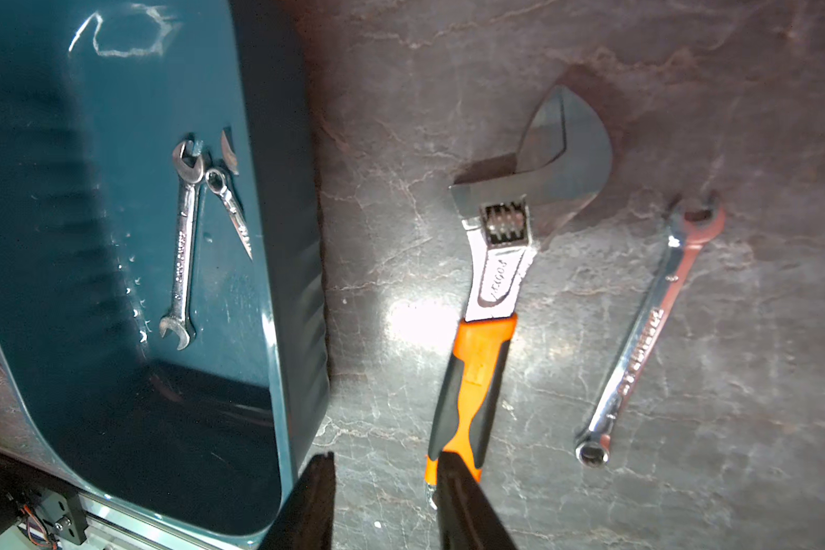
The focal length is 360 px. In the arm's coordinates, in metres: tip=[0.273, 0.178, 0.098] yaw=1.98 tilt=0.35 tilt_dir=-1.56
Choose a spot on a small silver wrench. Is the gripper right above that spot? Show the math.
Small silver wrench: at (694, 228)
Where the gripper would land: (442, 326)
Offset right in the image ≈ 0.089 m
Offset up in the image ≈ 0.053 m
Image right, in the arm's axes = (cos(yaw), sin(yaw)) = (cos(1.98), sin(1.98)) = (-0.398, 0.917)
Image up, in the arm's axes = (-sin(yaw), cos(yaw)) = (-0.917, -0.398)
Move = offset right * image right + offset up * image up = 0.089 * (-0.398, 0.917) + 0.053 * (-0.917, -0.398) = (-0.084, 0.061) m
Target = tip + move = (0.273, 0.178) + (-0.084, 0.061) = (0.189, 0.239) m
Length of the move = sqrt((-0.084)^2 + 0.061^2) = 0.104 m
Lined up (within 0.02 m)? 0.104 >= 0.02, so no
